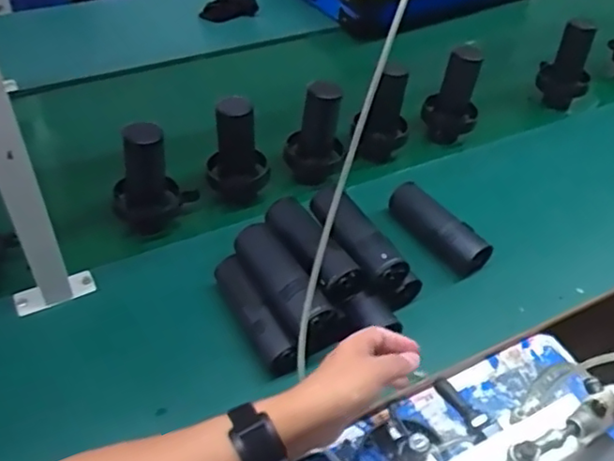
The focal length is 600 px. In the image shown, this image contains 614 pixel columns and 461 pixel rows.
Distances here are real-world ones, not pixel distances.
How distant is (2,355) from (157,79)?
67.4cm

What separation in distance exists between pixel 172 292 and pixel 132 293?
0.054 m

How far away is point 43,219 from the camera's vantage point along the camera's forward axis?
2.254 ft

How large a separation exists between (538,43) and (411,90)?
77.0 cm

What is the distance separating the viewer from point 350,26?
1.396 meters

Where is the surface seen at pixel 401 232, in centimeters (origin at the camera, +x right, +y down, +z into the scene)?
(14.4, 0.3, 91.3)

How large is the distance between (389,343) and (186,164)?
0.519 m

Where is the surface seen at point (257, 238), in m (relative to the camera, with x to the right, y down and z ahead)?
(-0.063, 0.011, 0.747)

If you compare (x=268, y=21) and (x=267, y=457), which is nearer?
(x=267, y=457)

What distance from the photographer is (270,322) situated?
0.715 metres

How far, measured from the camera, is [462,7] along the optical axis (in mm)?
1524

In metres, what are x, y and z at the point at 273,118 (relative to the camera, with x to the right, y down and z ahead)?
(-0.063, -0.205, 1.096)

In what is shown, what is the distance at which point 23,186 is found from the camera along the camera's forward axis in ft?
2.104

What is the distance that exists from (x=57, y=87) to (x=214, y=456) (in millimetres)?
939

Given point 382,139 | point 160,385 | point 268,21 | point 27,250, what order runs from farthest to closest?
point 268,21, point 382,139, point 160,385, point 27,250

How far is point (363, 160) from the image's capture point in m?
1.022

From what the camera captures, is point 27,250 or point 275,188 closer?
point 27,250

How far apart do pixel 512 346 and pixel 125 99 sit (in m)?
0.898

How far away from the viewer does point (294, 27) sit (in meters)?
1.392

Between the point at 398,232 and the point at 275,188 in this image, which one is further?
the point at 275,188

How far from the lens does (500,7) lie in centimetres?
159.7

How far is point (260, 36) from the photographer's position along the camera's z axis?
1.343m

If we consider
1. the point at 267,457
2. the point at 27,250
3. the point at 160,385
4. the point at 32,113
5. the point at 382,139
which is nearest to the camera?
the point at 267,457
